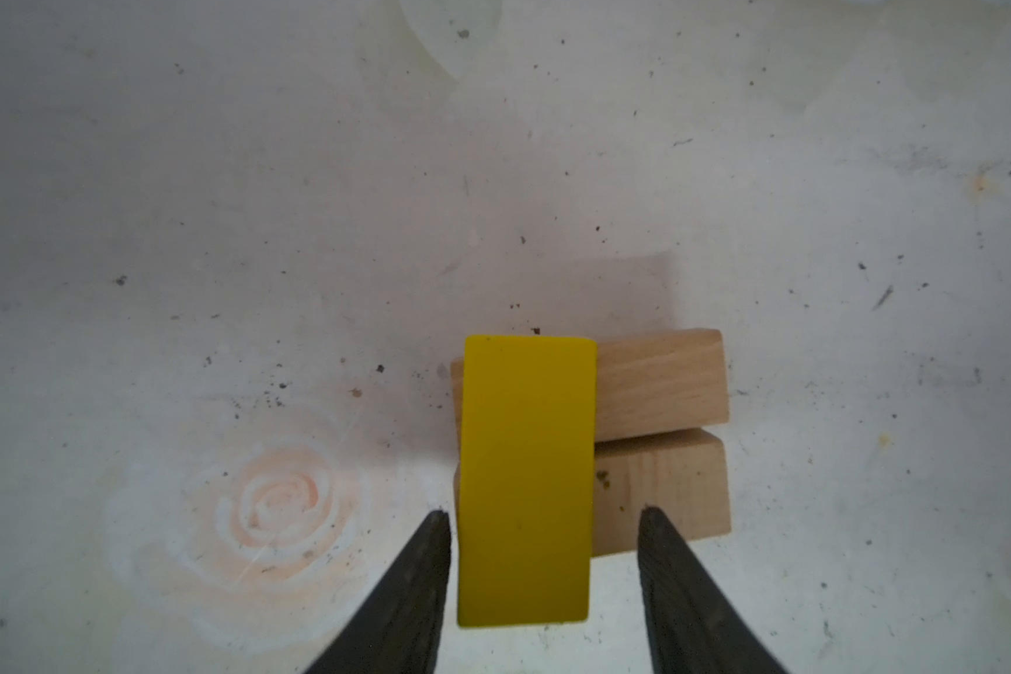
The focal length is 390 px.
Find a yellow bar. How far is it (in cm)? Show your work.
Position in the image: (527, 461)
Edge pixels: (461, 480), (592, 484)
Apparent span = sqrt((592 - 461)**2 + (484 - 480)**2) = 131 px
Physical span ~ 2.9 cm
Distance = focal length * physical span / apparent span = 390 * 2.9 / 131 = 8.6 cm
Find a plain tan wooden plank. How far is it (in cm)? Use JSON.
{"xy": [660, 373], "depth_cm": 10.7}
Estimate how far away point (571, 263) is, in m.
0.135
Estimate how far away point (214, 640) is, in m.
0.120
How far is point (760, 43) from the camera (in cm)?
14.4
